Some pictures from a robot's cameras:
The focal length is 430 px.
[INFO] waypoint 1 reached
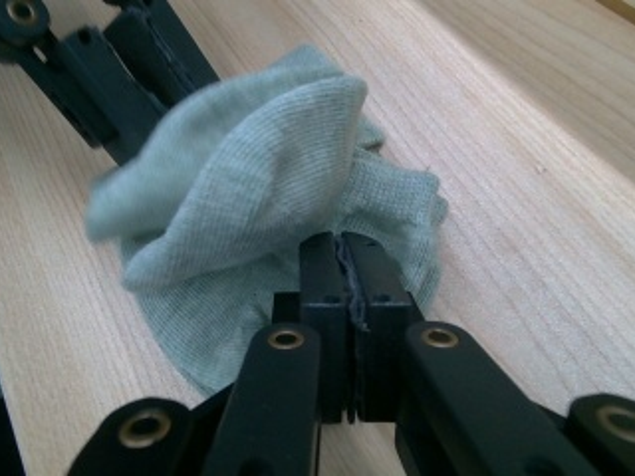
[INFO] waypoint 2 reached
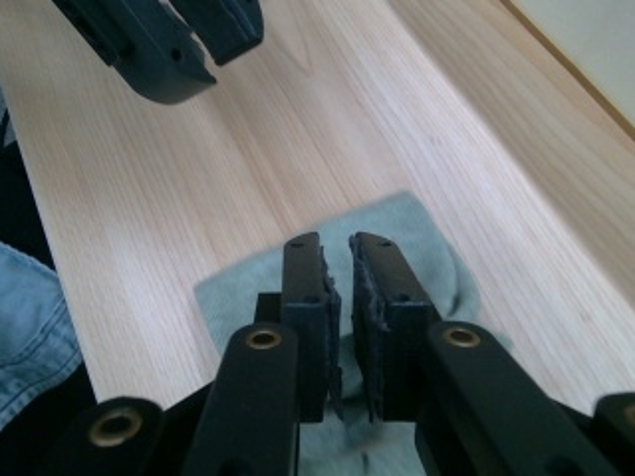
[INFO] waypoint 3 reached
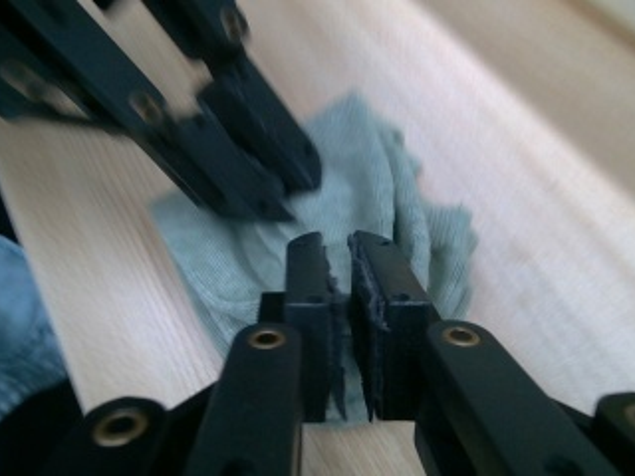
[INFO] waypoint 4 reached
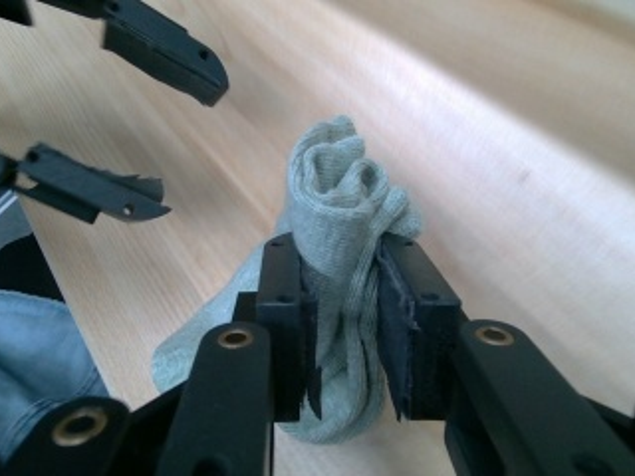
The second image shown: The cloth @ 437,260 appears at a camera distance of 15 cm.
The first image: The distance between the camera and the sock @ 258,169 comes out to 8 cm.
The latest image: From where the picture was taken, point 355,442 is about 12 cm away.
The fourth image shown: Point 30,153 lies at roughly 11 cm from the camera.
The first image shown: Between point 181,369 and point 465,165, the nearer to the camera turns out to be point 181,369.
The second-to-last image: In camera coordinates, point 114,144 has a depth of 17 cm.
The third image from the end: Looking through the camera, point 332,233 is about 16 cm away.
